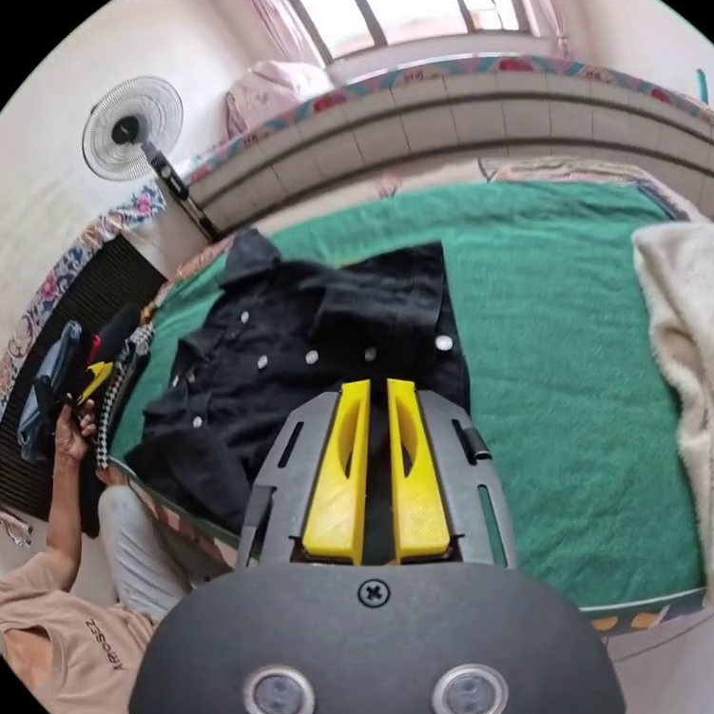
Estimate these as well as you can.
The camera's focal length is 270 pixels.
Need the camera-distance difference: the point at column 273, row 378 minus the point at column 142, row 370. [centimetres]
about -28.5 cm
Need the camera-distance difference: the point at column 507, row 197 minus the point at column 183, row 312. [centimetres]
about -33.7 cm
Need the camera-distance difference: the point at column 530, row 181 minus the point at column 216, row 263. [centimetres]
about -36.6 cm
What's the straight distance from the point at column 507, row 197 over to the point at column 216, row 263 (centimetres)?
about 81.5 cm
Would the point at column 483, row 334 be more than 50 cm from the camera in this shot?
no
